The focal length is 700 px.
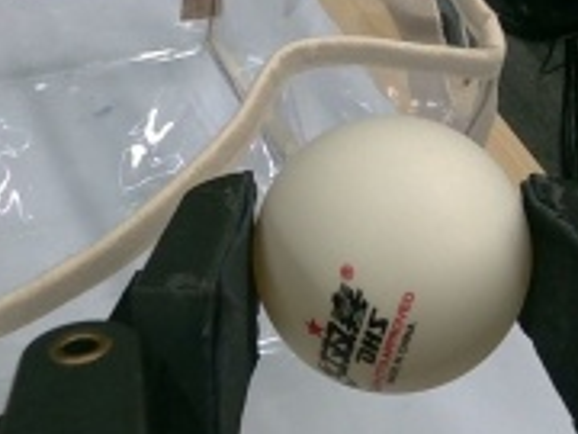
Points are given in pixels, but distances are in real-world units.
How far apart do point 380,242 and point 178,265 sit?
2.1cm

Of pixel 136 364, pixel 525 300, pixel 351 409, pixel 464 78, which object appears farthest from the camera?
pixel 351 409

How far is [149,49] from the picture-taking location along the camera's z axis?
1.421ft

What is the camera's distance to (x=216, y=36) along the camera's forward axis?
0.45 meters

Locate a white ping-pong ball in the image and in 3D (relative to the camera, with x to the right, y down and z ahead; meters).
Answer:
(393, 271), at (0.011, 0.006, 0.072)

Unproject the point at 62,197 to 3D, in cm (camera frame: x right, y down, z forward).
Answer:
(-11.6, -1.0, 36.8)

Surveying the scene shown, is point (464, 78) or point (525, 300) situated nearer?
point (525, 300)

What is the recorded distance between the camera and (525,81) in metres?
1.53

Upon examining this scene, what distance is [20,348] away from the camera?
321mm

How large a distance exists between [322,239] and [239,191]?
0.02 metres

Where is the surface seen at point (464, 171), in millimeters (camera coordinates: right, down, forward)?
(20, -5, 79)

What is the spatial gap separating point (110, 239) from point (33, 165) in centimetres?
25.1

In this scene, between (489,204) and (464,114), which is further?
(464,114)

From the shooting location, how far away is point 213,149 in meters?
0.16

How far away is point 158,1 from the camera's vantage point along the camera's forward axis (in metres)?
0.46

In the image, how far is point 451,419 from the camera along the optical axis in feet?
1.15

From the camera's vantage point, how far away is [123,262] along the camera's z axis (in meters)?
0.15
